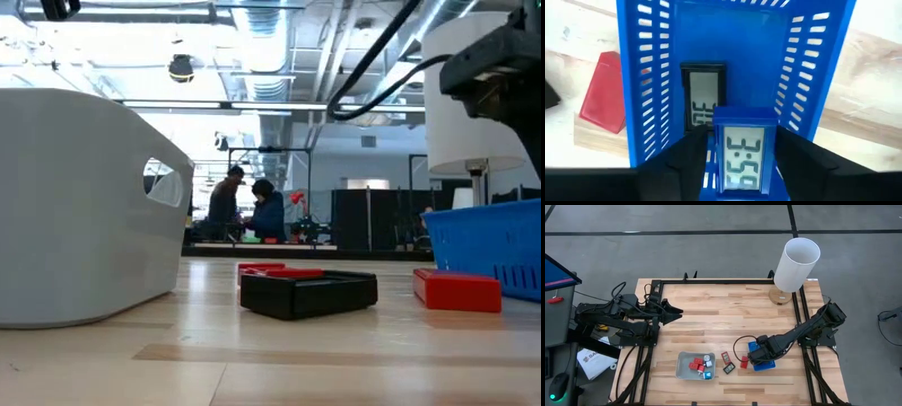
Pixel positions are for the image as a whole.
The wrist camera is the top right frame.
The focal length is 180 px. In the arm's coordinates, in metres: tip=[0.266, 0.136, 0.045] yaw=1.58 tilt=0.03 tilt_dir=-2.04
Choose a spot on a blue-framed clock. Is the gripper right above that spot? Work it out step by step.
Blue-framed clock: pixel (744, 156)
Spot straight below the gripper: (741, 131)
Error right in the picture ≈ 0.001 m
Error up in the picture ≈ -0.006 m
Picture right, in the arm's axes = (cos(yaw), sin(yaw)) = (cos(1.58), sin(1.58)) = (-0.009, 1.000)
Picture up, in the arm's axes = (-sin(yaw), cos(yaw)) = (-1.000, -0.009)
Move = error right × picture right + error up × picture up = 0.001 × (-0.009, 1.000) + (-0.006) × (-1.000, -0.009) = (0.006, 0.001) m
New position = tip + move = (0.266, 0.136) + (0.006, 0.001) = (0.272, 0.137) m
Length of the move = √(0.006² + 0.001²) = 0.006 m
Lined up (within 0.02 m)? 0.006 < 0.02, so yes
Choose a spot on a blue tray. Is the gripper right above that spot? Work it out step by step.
Blue tray: pixel (729, 33)
Spot straight below the gripper: (741, 131)
Error right in the picture ≈ -0.008 m
Error up in the picture ≈ 0.056 m
Picture right, in the arm's axes = (cos(yaw), sin(yaw)) = (cos(1.58), sin(1.58)) = (-0.009, 1.000)
Picture up, in the arm's axes = (-sin(yaw), cos(yaw)) = (-1.000, -0.009)
Move = error right × picture right + error up × picture up = -0.008 × (-0.009, 1.000) + 0.056 × (-1.000, -0.009) = (-0.056, -0.009) m
New position = tip + move = (0.266, 0.136) + (-0.056, -0.009) = (0.210, 0.127) m
Length of the move = √((-0.056)² + (-0.009)²) = 0.057 m
Lined up (within 0.02 m)? 0.057 ≥ 0.02, so no
